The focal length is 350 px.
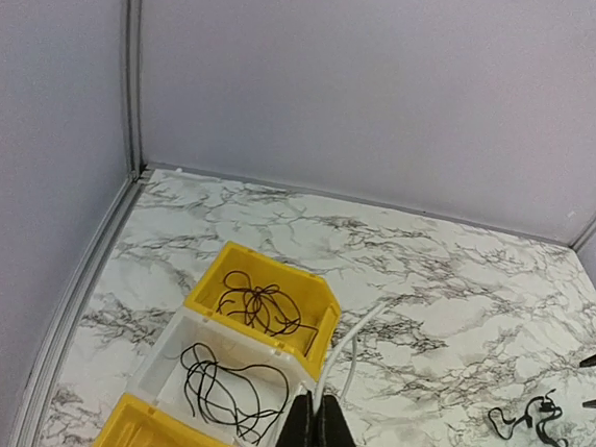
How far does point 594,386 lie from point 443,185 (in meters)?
0.544

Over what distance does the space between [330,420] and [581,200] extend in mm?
989

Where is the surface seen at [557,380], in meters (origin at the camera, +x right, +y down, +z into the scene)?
(0.469, 0.286, 0.472)

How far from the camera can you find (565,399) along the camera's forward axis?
44.4 centimetres

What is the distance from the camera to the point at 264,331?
462 millimetres

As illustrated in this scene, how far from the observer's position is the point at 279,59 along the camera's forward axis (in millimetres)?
555

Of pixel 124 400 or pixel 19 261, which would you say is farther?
pixel 19 261

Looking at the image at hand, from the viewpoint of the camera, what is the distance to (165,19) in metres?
0.501

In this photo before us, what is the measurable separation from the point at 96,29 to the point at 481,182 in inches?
31.33

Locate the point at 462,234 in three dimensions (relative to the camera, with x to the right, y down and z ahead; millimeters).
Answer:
(363, 25, 721)

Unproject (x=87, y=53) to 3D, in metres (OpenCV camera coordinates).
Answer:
(-0.313, -0.249, 0.414)

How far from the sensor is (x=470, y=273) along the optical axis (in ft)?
2.080

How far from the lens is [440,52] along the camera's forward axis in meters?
0.526

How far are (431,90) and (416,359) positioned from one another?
1.512 feet

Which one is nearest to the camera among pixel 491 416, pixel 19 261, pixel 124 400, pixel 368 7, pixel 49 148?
pixel 124 400

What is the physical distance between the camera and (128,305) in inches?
17.63

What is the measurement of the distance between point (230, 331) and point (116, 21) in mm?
516

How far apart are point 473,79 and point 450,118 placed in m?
0.089

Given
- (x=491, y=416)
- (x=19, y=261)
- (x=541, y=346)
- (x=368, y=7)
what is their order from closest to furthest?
1. (x=19, y=261)
2. (x=491, y=416)
3. (x=368, y=7)
4. (x=541, y=346)

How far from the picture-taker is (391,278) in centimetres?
58.5

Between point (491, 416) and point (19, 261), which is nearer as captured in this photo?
point (19, 261)

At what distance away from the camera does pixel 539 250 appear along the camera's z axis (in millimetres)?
747

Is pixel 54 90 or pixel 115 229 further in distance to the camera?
pixel 115 229
